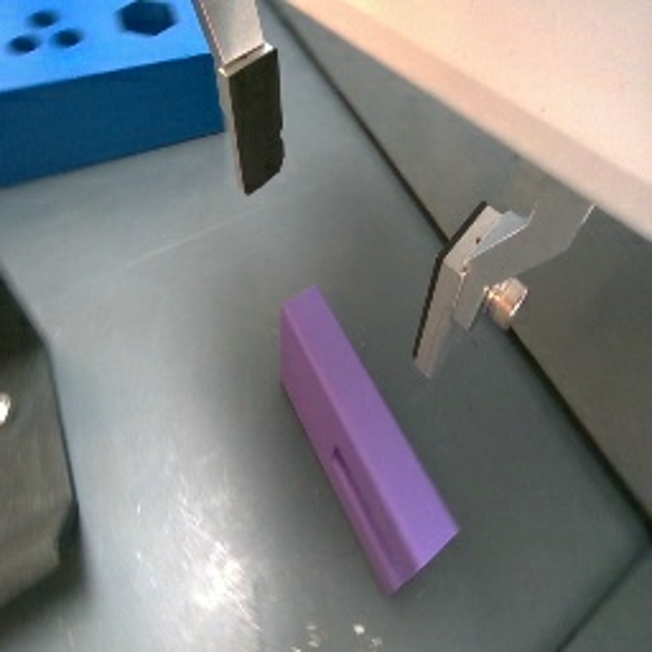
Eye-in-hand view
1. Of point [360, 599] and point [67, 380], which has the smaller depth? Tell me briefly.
Point [360, 599] sits closer.
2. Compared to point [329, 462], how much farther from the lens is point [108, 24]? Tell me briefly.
8.5 centimeters, approximately.
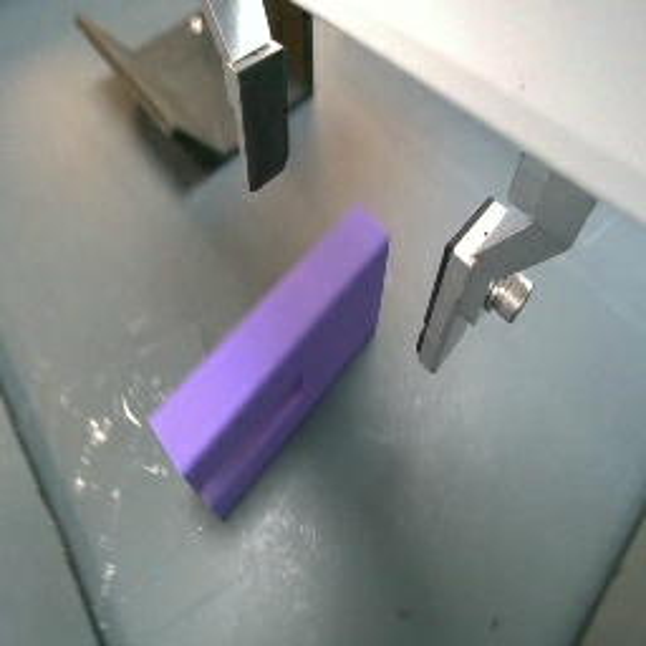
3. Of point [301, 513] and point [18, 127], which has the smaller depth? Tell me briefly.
Point [301, 513] sits closer.
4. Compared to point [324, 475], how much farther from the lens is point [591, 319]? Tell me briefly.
2.7 centimeters, approximately.
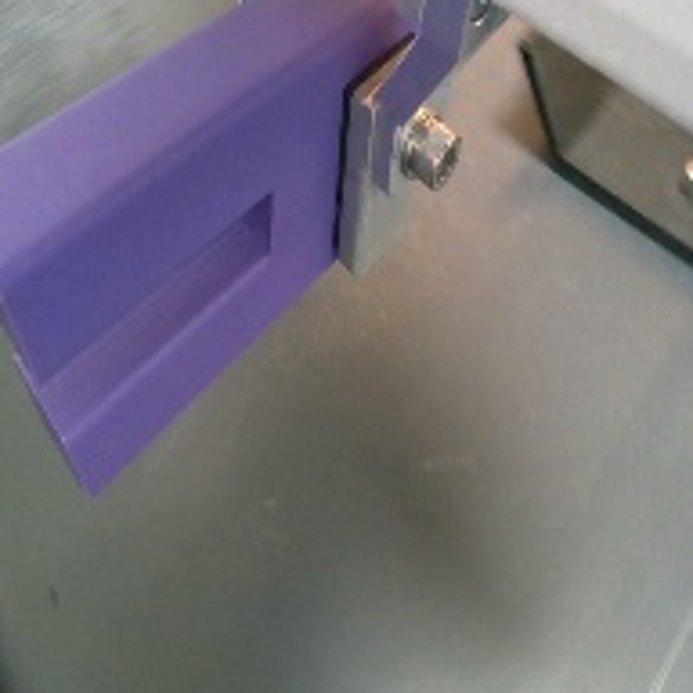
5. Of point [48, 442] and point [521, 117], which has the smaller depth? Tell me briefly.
Point [48, 442] sits closer.
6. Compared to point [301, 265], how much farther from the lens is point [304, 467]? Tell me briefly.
5.1 centimeters, approximately.
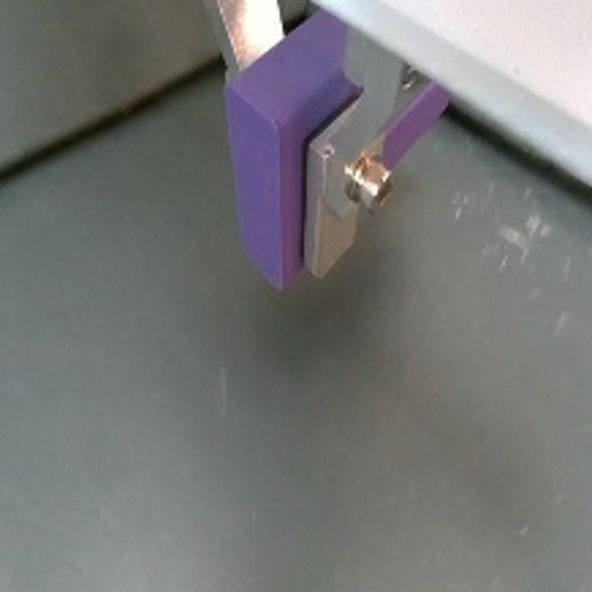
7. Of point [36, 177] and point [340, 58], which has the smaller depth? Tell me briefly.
Point [340, 58] sits closer.
